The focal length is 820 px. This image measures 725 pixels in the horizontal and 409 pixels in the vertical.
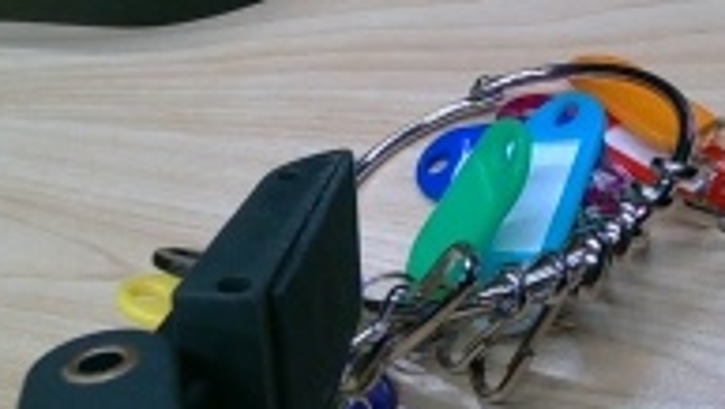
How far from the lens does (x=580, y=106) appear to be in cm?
17.2

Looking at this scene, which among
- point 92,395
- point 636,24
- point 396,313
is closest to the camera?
point 92,395

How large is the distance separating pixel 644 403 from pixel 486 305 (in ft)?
0.115

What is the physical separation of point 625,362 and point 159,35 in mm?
195

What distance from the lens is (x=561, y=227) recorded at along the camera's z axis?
156 millimetres

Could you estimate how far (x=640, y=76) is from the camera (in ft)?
0.583

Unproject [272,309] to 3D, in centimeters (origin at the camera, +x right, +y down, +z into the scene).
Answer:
(-0.8, 0.9, 7.6)

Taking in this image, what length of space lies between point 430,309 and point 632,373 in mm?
41

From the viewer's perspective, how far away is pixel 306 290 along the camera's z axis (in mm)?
84

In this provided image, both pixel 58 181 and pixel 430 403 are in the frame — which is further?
pixel 58 181

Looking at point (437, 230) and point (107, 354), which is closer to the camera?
point (107, 354)

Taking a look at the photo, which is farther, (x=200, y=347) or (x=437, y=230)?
(x=437, y=230)

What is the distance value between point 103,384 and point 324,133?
0.158 m

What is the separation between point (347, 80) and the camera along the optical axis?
239 mm

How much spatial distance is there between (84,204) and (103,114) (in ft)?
0.128

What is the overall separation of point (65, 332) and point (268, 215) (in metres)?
0.127

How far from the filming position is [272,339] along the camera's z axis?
7.6 cm

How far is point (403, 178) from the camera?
204 millimetres

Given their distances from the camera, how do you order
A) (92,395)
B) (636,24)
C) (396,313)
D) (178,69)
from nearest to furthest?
(92,395), (396,313), (636,24), (178,69)

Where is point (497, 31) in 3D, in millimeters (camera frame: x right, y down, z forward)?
(40, -51, 236)

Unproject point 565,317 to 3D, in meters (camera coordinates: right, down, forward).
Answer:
(0.041, 0.023, 0.162)

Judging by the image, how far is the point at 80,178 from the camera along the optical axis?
0.240 metres

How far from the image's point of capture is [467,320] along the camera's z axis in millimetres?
148
